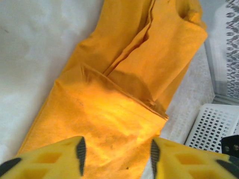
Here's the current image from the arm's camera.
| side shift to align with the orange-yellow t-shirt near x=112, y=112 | 0.7 cm to the left |
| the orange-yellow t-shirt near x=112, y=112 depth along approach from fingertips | 6.6 cm |
